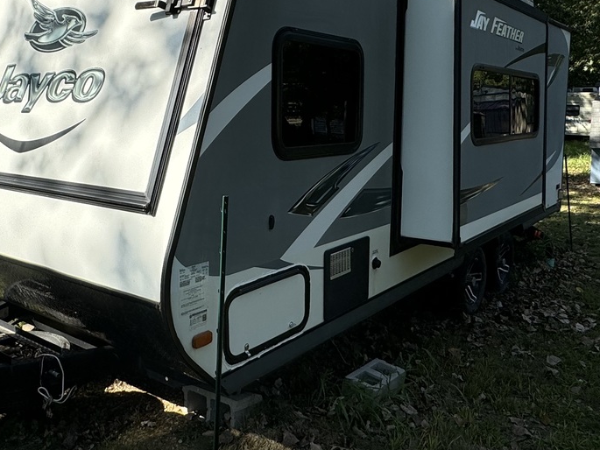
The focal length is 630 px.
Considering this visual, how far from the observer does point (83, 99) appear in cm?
342

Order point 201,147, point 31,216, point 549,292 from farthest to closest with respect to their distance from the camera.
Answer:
1. point 549,292
2. point 31,216
3. point 201,147

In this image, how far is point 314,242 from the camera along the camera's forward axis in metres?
3.82

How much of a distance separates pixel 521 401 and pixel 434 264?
48.3 inches

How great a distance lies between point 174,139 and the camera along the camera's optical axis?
9.82ft

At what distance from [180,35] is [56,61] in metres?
1.05

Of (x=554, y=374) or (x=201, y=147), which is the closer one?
(x=201, y=147)

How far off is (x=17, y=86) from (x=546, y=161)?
18.4 ft

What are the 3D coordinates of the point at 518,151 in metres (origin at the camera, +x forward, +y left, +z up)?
(6.14, -2.07, 0.72)

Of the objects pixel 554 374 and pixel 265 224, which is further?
pixel 554 374

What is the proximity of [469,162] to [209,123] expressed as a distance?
8.24 feet

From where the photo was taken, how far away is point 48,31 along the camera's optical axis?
12.4 ft

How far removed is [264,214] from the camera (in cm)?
341

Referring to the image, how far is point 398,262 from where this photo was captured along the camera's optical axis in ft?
15.8

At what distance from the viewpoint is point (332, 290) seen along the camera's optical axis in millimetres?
4026

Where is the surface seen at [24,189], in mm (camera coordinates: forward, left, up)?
(3597, 1642, 216)

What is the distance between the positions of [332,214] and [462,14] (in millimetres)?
1781

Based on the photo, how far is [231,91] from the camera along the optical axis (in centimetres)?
308

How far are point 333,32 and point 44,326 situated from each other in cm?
260

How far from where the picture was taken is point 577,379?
5.09 m

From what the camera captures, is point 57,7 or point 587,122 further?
point 587,122

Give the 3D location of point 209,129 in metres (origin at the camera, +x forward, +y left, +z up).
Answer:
(2.99, 0.44, 0.47)

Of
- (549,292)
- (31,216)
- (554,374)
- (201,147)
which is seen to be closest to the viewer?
(201,147)
